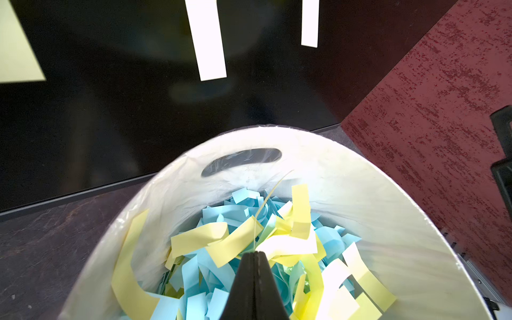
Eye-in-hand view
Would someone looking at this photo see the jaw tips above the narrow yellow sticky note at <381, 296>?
Yes
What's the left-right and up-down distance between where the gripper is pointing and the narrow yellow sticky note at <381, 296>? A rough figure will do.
13 centimetres to the right, 12 centimetres down
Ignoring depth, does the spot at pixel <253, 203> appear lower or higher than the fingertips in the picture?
Higher
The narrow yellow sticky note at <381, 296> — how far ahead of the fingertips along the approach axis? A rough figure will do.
Around 4 centimetres
